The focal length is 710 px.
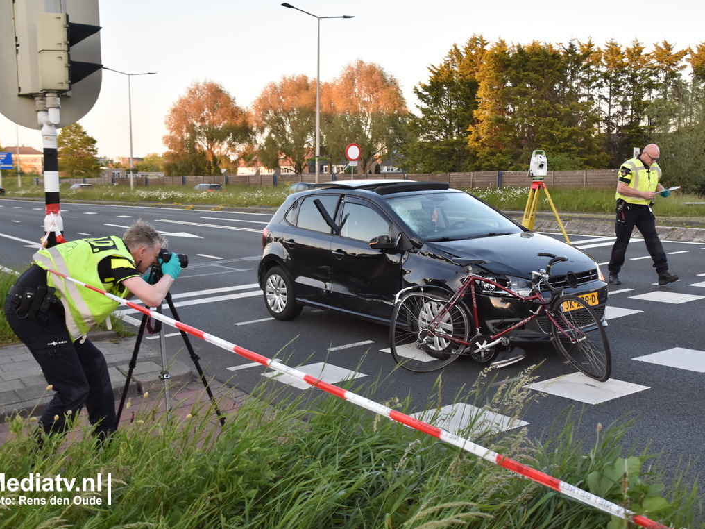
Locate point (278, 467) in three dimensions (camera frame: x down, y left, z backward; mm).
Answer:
(846, 308, -2969)

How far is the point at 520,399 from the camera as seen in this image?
3186 mm

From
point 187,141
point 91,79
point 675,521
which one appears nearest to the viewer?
point 675,521

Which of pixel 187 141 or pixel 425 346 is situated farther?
pixel 187 141

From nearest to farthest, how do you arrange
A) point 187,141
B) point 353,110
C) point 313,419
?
point 313,419
point 353,110
point 187,141

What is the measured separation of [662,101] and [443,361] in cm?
4310

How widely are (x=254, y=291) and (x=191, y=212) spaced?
876 inches

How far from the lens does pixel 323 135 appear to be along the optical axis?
60874 mm

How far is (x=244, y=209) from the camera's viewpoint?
109ft

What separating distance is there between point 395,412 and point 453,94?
173ft

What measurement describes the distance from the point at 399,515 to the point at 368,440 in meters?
0.52

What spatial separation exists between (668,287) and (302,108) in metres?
58.0

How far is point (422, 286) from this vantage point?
20.9 feet

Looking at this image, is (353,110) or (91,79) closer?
(91,79)

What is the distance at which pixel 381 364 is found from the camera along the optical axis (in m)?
6.42

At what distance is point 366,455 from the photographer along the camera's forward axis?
3.08 metres

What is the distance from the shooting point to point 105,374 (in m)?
4.10

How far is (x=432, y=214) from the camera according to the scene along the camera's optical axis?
7331 mm

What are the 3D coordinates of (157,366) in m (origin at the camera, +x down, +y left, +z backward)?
(0.84, 1.60, -5.84)

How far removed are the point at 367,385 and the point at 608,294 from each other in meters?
5.38

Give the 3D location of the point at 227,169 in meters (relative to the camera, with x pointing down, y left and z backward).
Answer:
(-10.08, 13.24, -75.12)

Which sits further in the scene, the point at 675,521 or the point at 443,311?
the point at 443,311

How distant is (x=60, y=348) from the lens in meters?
3.77
